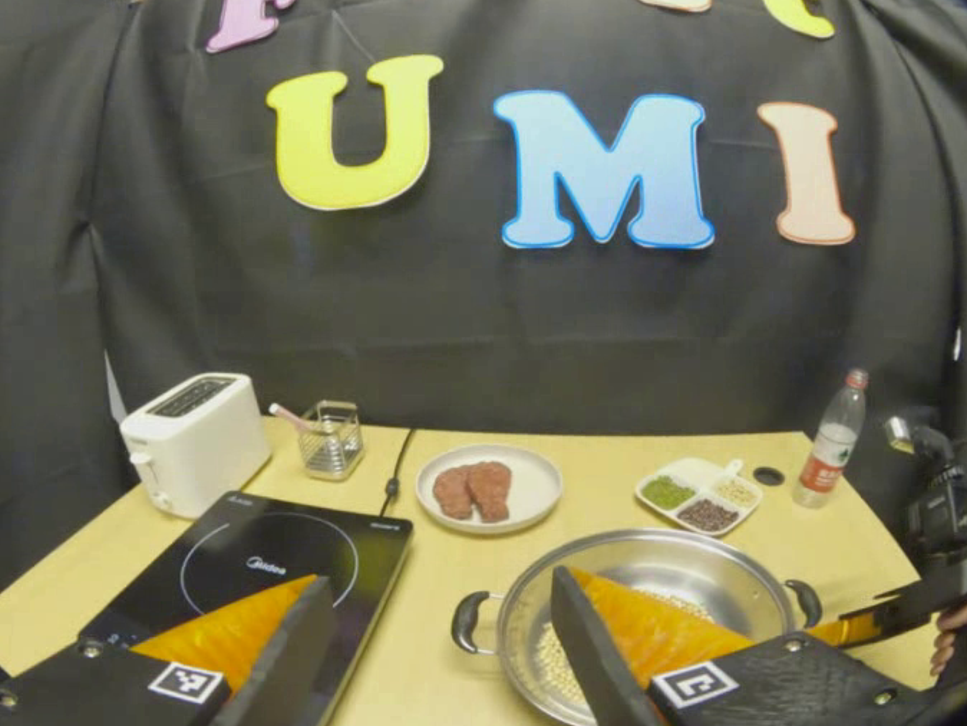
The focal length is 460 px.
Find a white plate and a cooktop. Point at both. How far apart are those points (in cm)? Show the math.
White plate: pixel (534, 497), depth ≈ 64.2 cm
Cooktop: pixel (258, 540), depth ≈ 50.8 cm
Offset in the image plane ≈ 36.9 cm
Depth offset = 64.2 − 50.8 = 13.4 cm
Total distance = √(offset in the image plane² + depth offset²) = √(36.9² + 13.4²) = 39.3 cm
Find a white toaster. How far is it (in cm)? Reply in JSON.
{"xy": [195, 439], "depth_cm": 60.3}
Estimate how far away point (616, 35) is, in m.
0.609
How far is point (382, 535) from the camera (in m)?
0.529
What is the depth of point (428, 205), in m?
0.786
